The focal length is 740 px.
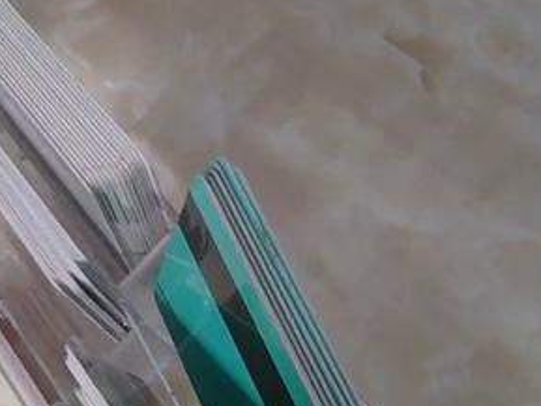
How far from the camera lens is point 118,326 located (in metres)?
0.17

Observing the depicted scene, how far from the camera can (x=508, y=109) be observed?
244 mm

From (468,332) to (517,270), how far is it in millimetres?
24

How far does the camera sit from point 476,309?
22.9 cm

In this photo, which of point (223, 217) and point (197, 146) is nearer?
point (223, 217)

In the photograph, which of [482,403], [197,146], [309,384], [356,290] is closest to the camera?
[309,384]

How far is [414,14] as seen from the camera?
26.5cm

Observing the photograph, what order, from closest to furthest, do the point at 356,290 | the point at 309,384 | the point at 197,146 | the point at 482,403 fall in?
1. the point at 309,384
2. the point at 482,403
3. the point at 356,290
4. the point at 197,146

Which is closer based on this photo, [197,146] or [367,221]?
[367,221]

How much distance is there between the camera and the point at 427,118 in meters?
0.25

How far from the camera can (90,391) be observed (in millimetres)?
151

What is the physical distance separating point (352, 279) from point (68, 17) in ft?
0.56

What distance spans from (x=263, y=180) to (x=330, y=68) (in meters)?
0.05

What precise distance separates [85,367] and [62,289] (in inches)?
1.00

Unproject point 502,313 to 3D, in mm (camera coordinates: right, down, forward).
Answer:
(70, 34, 227)

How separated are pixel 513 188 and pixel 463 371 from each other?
0.196 ft

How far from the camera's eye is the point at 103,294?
166 mm

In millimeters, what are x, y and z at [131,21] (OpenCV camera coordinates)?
(-57, -75, 304)

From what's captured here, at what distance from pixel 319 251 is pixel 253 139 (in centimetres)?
5.0

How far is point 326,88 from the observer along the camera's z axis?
0.876 feet

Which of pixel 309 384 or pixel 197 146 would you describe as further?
pixel 197 146

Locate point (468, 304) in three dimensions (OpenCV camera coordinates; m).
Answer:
(0.061, 0.032, 0.231)

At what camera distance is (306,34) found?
27.6 centimetres
